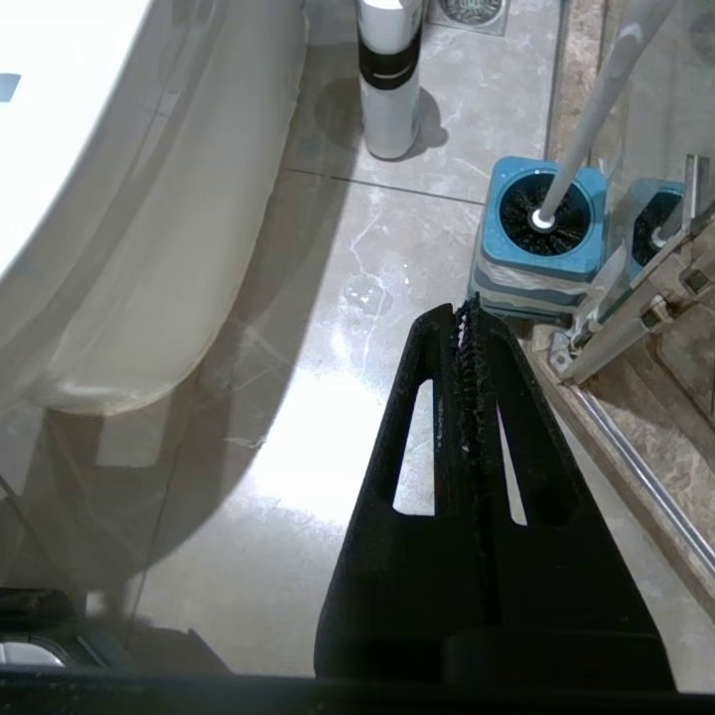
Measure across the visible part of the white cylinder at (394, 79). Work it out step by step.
Physical span ≈ 5.3 cm
Endpoints: (360, 79), (417, 79)
Span in the image = 417 - 360 = 57 px
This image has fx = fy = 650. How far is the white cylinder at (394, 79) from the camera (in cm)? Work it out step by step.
Depth = focal length * physical span / span in the image = 650 * 5.3 / 57 = 60.4 cm
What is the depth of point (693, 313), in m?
0.647
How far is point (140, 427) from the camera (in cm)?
66.6
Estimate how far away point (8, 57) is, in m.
0.498
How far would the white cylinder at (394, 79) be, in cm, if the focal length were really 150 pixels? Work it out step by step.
Depth = focal length * physical span / span in the image = 150 * 5.3 / 57 = 13.9 cm
